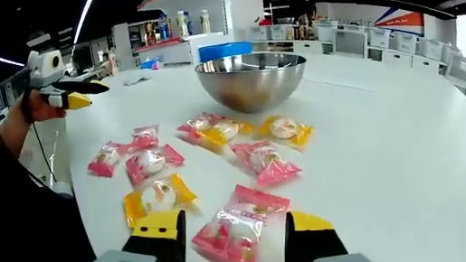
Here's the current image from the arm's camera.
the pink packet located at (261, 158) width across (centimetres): 3.5
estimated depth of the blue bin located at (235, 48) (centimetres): 101.6
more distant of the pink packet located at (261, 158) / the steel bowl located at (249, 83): steel bowl
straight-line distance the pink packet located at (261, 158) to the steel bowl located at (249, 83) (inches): 4.4
